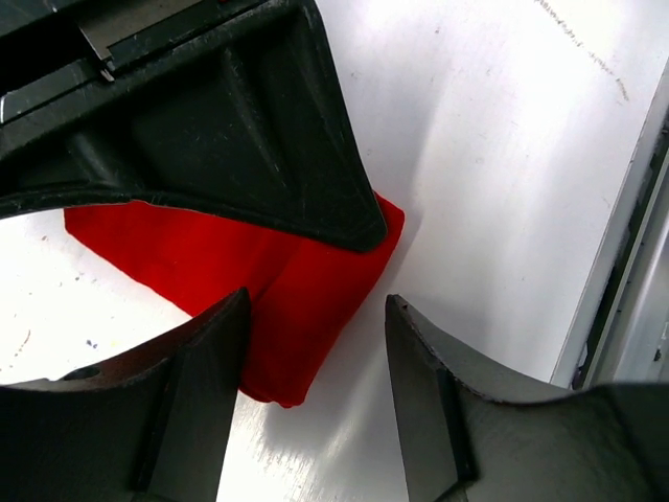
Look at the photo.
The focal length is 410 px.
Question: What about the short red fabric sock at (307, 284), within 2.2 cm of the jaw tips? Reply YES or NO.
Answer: YES.

